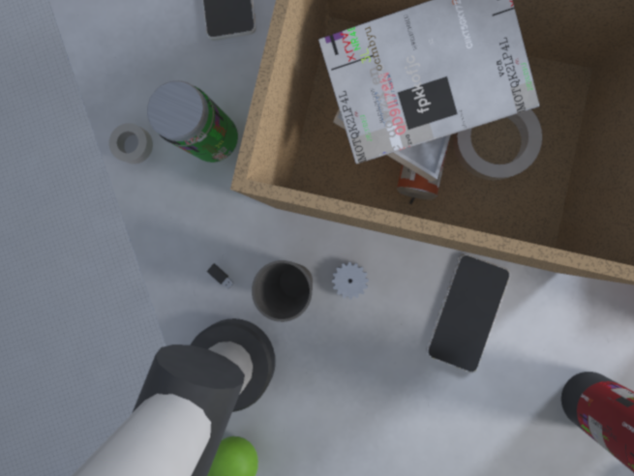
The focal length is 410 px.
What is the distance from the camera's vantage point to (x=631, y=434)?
419 millimetres

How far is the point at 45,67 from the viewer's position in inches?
55.97

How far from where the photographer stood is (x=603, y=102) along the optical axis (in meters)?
0.505

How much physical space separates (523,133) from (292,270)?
36.9 centimetres

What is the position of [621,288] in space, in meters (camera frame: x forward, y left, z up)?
(0.548, -0.412, -0.068)

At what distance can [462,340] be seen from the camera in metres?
0.558

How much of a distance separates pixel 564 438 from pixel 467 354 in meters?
0.170

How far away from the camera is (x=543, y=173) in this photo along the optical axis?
0.555 meters

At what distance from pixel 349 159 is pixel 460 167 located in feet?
0.506

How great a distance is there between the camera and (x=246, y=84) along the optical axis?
596 millimetres

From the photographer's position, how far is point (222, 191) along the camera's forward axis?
59.7 centimetres

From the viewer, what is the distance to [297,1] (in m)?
0.396

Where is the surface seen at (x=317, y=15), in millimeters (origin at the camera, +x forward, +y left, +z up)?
(504, -1, 279)

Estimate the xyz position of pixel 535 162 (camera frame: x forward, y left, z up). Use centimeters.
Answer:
(55.6, -30.2, 10.5)

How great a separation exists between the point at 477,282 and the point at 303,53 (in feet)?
1.219

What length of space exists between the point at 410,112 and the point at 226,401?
13.25 inches

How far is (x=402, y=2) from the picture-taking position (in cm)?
50.5
